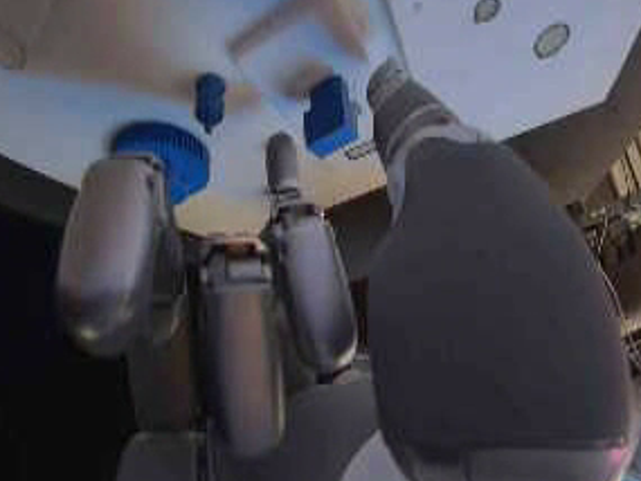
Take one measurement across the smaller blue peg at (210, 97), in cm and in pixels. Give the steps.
Actual size ~ 2.3 cm
Edge pixels: (210, 73), (210, 133)
Size in the image = 133 - 73 = 60 px
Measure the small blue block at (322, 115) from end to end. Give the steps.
Actual size ~ 2.4 cm
Edge pixels: (304, 115), (356, 115)
Size in the image = 356 - 304 = 52 px
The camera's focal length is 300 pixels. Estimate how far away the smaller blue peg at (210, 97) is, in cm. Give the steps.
Distance = focal length * actual size / size in the image = 300 * 2.3 / 60 = 11.5 cm
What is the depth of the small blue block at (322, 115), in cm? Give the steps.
Distance = focal length * actual size / size in the image = 300 * 2.4 / 52 = 13.8 cm
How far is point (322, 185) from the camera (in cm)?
24.0
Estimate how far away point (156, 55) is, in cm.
10.8
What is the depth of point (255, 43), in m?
0.113
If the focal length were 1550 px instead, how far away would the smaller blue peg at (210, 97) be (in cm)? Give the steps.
Distance = focal length * actual size / size in the image = 1550 * 2.3 / 60 = 59.4 cm
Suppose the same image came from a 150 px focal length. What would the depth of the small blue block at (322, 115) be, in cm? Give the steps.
Distance = focal length * actual size / size in the image = 150 * 2.4 / 52 = 6.9 cm
